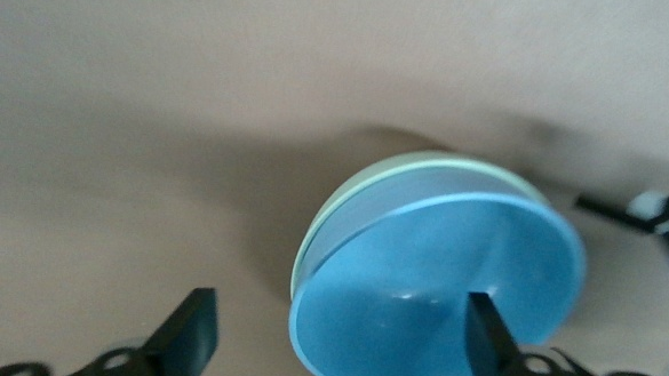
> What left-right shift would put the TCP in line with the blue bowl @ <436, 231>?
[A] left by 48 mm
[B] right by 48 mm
[B] right by 48 mm
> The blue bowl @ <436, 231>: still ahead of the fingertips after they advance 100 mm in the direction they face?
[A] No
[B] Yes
[A] No
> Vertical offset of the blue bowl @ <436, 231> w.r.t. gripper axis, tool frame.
Up by 9 mm.
